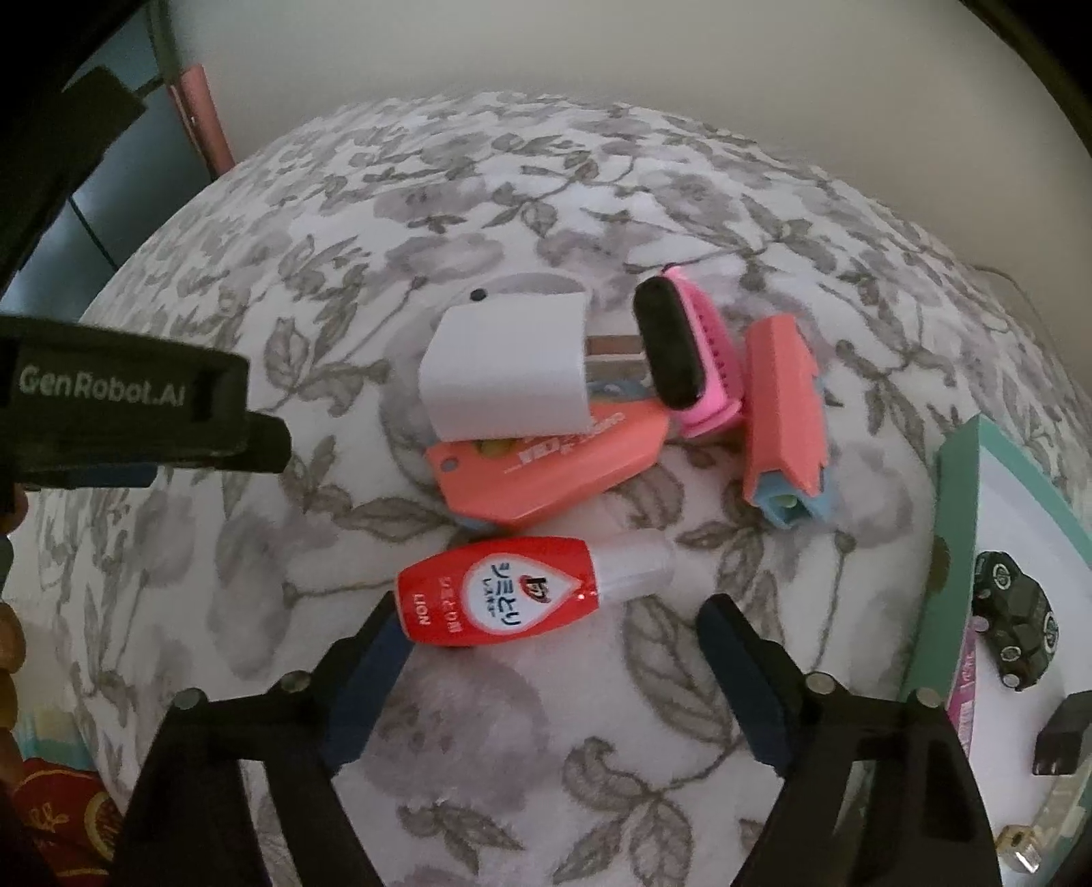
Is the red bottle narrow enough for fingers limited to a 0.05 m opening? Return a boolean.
true
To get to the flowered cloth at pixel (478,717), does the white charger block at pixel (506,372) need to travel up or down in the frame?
down
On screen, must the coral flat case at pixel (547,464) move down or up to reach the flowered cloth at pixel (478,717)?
down
